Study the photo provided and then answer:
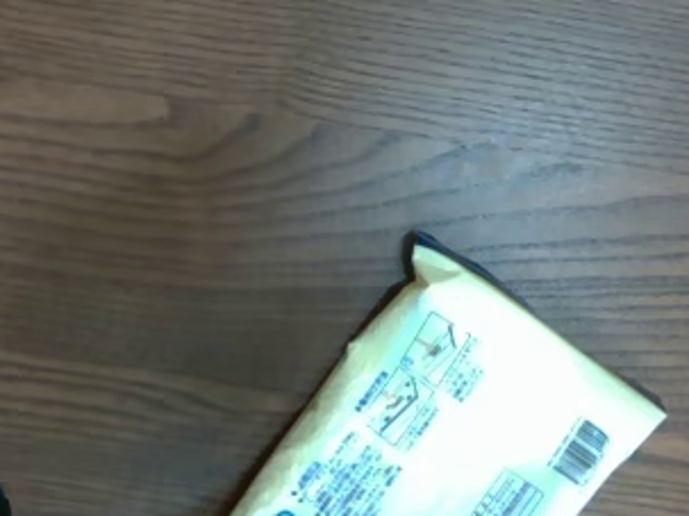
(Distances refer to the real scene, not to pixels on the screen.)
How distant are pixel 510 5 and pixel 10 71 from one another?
226 mm

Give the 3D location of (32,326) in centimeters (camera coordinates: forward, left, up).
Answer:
(34.2, 14.1, -3.1)

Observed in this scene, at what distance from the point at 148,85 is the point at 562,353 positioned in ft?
0.713

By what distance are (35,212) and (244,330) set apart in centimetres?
10.7

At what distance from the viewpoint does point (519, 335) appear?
12.28 inches

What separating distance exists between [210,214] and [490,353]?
13.9cm

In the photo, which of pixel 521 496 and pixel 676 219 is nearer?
pixel 521 496

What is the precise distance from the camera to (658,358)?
1.124ft

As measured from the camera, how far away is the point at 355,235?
0.339 metres

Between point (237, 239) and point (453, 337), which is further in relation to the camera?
point (237, 239)

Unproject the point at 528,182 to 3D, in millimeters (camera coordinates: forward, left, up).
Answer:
(337, -85, 35)

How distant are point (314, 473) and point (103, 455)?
0.332ft

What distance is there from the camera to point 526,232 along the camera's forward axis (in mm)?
339

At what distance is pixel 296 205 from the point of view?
338 mm

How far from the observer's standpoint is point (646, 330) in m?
0.342

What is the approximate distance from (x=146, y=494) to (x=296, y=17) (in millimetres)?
229

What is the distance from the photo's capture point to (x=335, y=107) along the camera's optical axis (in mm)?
335

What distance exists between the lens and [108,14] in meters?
0.332

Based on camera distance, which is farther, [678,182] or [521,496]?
[678,182]

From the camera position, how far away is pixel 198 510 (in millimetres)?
348

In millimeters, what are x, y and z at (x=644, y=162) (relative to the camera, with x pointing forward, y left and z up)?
(336, -140, 44)
